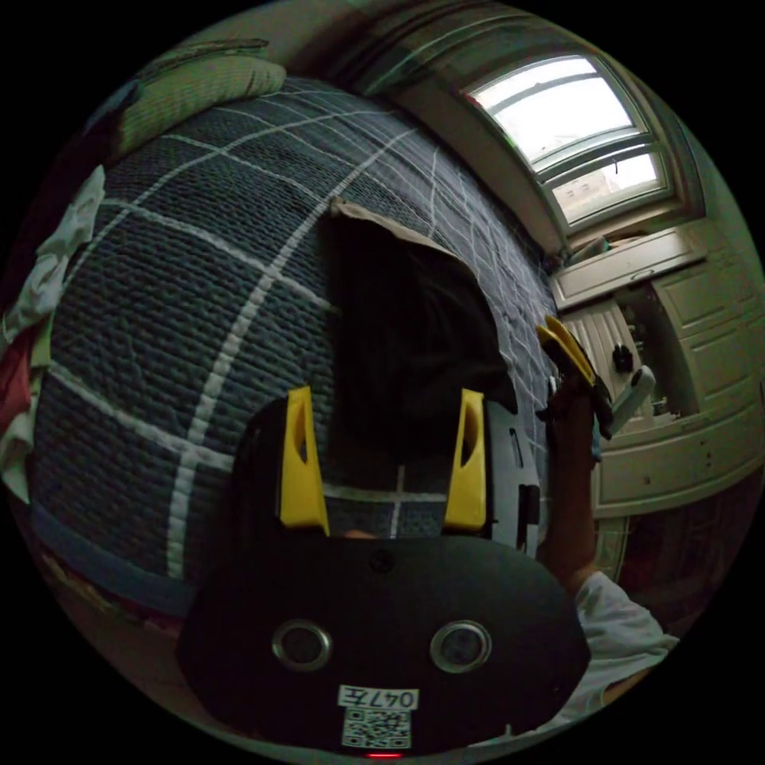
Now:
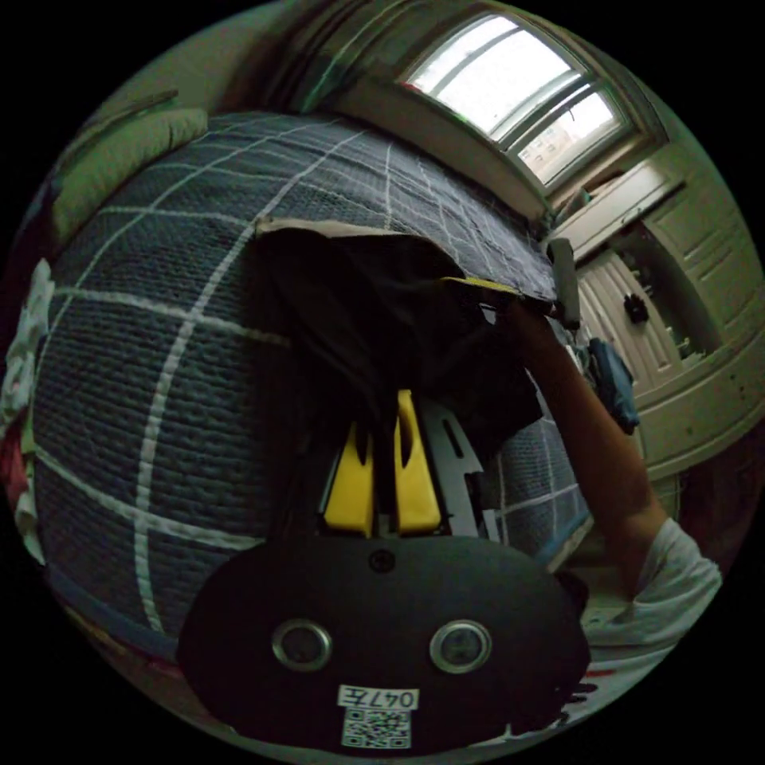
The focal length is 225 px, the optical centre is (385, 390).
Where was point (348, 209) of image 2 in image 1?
[402, 211]
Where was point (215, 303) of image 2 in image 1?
[292, 266]
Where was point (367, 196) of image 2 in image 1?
[418, 202]
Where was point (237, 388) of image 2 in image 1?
[307, 347]
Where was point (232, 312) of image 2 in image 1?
[307, 279]
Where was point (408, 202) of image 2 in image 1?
[447, 215]
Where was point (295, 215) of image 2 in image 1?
[360, 204]
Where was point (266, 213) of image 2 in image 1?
[337, 194]
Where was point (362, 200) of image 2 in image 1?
[414, 205]
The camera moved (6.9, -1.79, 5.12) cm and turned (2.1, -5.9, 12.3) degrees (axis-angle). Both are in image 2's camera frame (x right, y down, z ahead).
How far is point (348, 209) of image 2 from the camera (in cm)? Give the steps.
Match in image 1: (402, 211)
Lens distortion: too large to triangulate
Depth ≈ 35.5 cm
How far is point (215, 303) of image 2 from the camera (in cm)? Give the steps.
Match in image 1: (292, 266)
Lens distortion: too large to triangulate
Depth ≈ 18.5 cm
